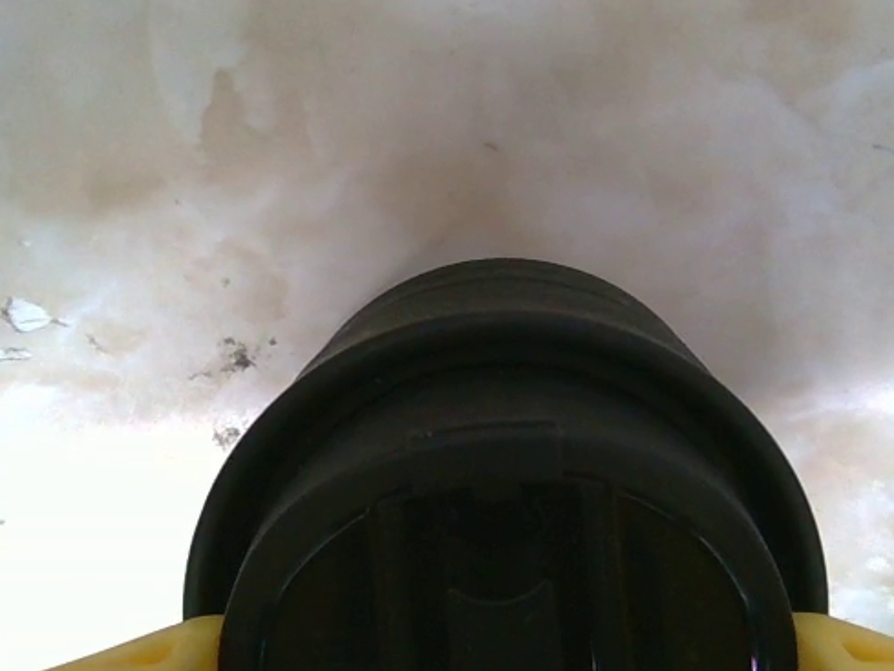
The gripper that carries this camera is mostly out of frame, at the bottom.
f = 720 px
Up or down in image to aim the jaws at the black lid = up
